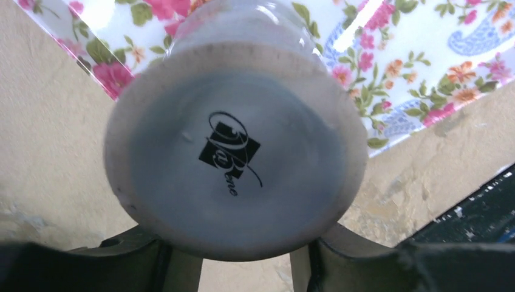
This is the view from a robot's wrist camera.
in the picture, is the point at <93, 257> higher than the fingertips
no
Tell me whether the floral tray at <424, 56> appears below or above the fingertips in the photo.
above
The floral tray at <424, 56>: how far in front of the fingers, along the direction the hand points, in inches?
2.2
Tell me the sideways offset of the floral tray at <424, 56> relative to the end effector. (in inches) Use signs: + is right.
+4.0
